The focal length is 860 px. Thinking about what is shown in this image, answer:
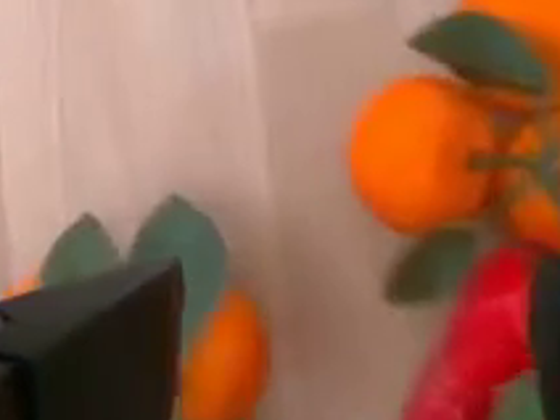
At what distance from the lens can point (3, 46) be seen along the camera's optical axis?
29.5cm

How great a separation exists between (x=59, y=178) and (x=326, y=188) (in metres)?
0.10

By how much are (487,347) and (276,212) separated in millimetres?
104

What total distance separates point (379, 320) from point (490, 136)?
76mm

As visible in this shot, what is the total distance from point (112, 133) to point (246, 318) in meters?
0.09

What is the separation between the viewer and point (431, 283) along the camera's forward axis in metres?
0.25

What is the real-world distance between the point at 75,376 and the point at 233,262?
215 mm

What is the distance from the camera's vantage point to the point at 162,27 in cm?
28.5

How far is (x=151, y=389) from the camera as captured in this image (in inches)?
3.68

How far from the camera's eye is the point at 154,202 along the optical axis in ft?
0.96

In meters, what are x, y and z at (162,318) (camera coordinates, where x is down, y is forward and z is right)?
(0.012, 0.096, -0.013)

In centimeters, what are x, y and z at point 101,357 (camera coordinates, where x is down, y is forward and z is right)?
(1.3, 7.8, -1.6)

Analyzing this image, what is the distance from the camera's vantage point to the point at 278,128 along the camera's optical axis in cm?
28.0

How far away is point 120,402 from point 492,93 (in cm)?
17.3

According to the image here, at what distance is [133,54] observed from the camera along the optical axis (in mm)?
288

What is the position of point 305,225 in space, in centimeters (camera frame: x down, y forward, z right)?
(0.5, 28.0, 0.8)

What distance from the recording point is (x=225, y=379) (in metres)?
0.25

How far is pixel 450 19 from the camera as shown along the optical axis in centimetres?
22.8
